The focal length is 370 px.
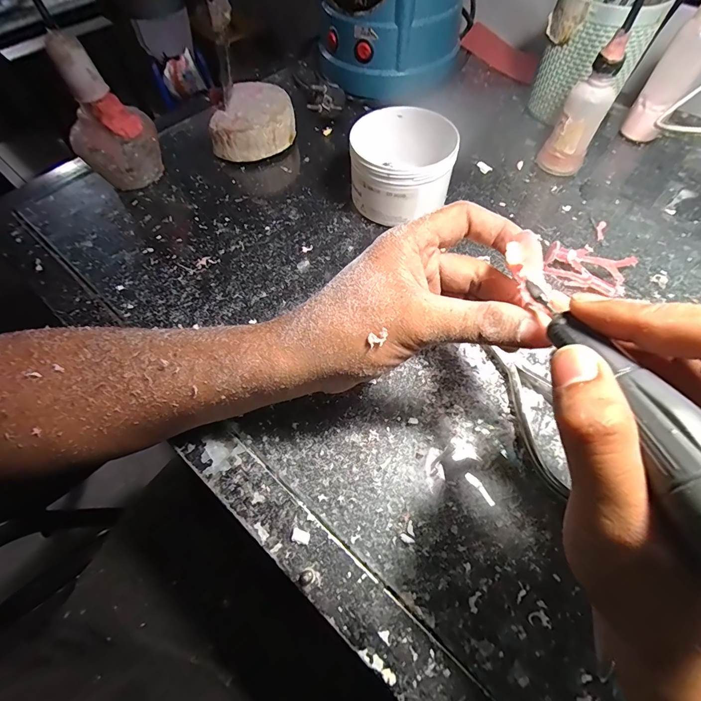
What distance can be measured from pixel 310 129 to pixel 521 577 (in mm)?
467

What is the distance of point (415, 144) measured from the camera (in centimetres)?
35.6

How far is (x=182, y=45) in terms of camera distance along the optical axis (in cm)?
70.5

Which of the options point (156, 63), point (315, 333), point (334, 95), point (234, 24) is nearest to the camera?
point (315, 333)

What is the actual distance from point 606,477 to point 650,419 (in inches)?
0.89

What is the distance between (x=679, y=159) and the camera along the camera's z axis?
391mm

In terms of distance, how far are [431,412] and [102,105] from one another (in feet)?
1.245

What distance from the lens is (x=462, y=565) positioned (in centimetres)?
21.1

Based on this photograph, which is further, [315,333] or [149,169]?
[149,169]

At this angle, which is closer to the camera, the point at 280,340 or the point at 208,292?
the point at 280,340

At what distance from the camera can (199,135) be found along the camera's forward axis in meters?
0.417

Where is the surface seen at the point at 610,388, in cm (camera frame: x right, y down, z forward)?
(8.3, 1.2, 11.9)

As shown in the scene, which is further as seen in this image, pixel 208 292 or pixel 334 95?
pixel 334 95

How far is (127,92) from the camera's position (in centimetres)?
71.5

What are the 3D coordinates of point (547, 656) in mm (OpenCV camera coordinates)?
(101, 157, 190)

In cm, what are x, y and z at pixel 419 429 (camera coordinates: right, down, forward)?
(4.7, 5.3, 25.0)

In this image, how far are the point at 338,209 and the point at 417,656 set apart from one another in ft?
1.127

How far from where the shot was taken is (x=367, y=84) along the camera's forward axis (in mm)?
437

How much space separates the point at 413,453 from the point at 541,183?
0.312 meters

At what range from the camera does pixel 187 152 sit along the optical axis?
0.413m

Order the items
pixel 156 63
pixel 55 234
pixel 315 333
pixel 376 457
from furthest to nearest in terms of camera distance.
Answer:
1. pixel 156 63
2. pixel 55 234
3. pixel 376 457
4. pixel 315 333

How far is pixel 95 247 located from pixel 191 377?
23.8cm

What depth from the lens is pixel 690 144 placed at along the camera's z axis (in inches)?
15.82
